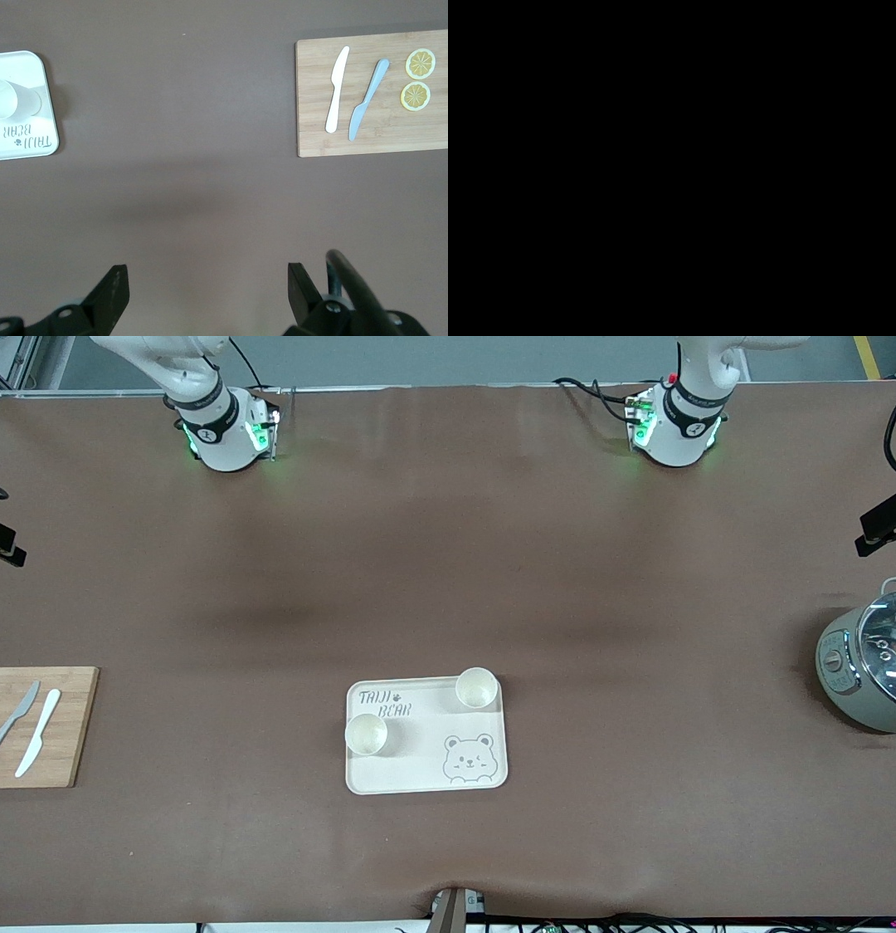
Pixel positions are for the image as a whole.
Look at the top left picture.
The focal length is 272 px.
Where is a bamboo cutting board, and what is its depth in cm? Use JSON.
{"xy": [386, 126], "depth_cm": 57.4}
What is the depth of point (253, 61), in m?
0.56
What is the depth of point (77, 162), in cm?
60.7
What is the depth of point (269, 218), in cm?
62.1
